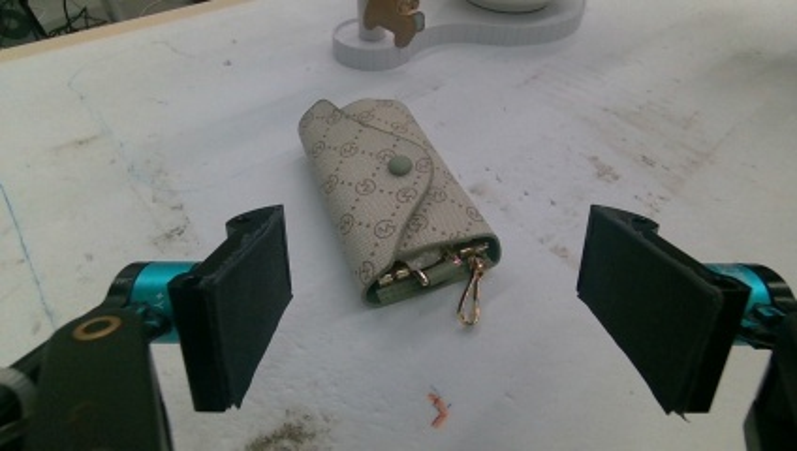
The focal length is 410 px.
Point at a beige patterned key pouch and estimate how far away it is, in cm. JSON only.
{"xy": [420, 239], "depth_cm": 15.9}
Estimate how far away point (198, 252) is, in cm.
18.1
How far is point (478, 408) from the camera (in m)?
0.141
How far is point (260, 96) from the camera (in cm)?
26.7
